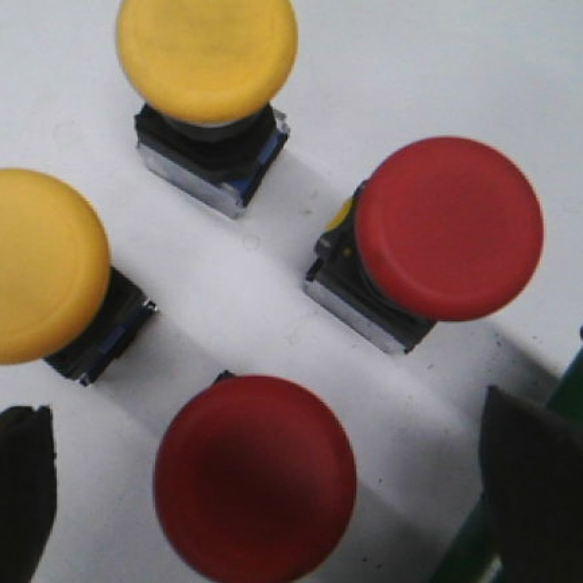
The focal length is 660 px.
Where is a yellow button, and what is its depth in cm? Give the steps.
Pixel: (10, 250)
Edge pixels: (7, 170), (7, 362)
Apparent span = 362 - 170 = 192 px
Physical span ≈ 3.7 cm
Distance = focal length · physical span / apparent span = 660 · 3.7 / 192 = 12.7 cm
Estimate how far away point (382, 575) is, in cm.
19.4
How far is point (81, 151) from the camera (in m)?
0.210
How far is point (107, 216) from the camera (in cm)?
20.6
